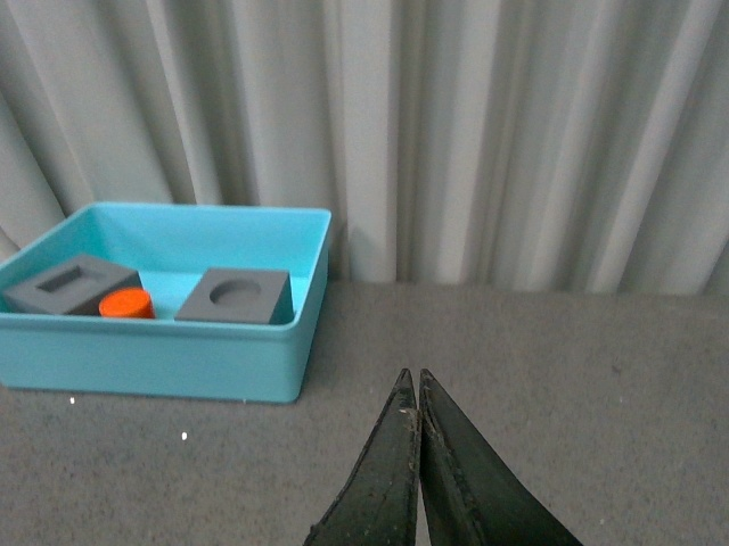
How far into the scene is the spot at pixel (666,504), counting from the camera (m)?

Maybe 0.350 m.

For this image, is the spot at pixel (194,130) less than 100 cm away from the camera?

yes

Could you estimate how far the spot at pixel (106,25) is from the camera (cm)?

It's 47.6 cm away.

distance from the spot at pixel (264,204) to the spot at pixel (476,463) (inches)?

roughly 21.9 in

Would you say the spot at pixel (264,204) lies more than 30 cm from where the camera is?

yes

